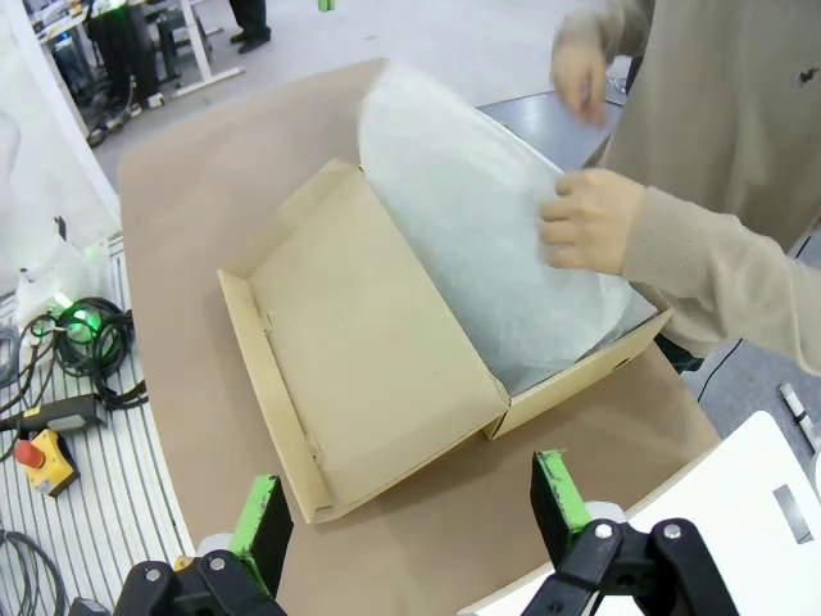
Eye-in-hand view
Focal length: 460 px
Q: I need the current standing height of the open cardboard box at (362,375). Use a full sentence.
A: As it sits, the open cardboard box at (362,375) is 11.5 cm tall.
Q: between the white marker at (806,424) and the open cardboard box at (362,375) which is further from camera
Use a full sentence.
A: In this photo, of the white marker at (806,424) and the open cardboard box at (362,375), the more distant one is the white marker.
